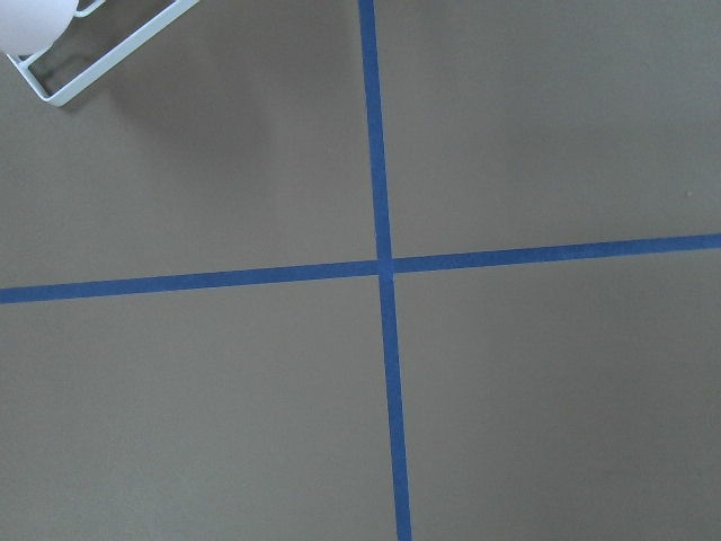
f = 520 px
Under 600 mm from the camera, the surface at (482,372)?
Answer: Yes
What's the depth of the surface at (536,109) in this frame? Tell me briefly.
Answer: Looks like 342 mm.
What is the distance between the camera and the surface at (254,407)? Tell me briefly.
Answer: 352 mm.
The surface at (181,282) is how far from the camera? Tell me briefly.
Answer: The depth is 346 mm.
